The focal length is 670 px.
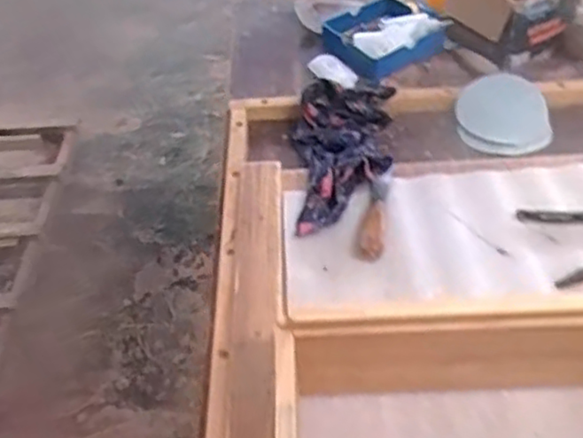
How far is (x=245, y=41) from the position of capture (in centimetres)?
107.3

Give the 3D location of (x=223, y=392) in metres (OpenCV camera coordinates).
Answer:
(-0.063, 0.159, 0.622)

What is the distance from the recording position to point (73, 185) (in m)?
1.990

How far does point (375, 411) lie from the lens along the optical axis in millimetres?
601

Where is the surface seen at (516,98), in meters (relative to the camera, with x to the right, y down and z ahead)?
(0.296, -0.158, 0.895)

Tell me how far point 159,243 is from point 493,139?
111.9cm

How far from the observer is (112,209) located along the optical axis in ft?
6.317

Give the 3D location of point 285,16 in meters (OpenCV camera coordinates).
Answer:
(-0.010, -0.332, 1.098)

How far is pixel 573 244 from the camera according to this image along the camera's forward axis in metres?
0.716

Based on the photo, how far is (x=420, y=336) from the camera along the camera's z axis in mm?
553

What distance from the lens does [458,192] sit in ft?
2.559

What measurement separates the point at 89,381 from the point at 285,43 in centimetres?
91.9

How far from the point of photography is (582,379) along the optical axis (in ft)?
1.955

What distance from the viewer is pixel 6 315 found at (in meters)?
1.621

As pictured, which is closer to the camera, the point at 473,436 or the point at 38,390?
the point at 473,436

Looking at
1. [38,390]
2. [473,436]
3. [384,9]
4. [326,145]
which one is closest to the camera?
[473,436]

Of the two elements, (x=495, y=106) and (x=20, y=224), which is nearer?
(x=495, y=106)

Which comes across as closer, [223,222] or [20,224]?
[223,222]

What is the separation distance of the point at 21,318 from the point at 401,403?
50.02 inches

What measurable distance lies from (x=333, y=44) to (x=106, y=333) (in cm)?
94.8

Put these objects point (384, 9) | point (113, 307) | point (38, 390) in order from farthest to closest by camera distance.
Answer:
point (113, 307) → point (38, 390) → point (384, 9)

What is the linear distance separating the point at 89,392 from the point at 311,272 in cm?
100.0

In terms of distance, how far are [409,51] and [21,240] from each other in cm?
116.9
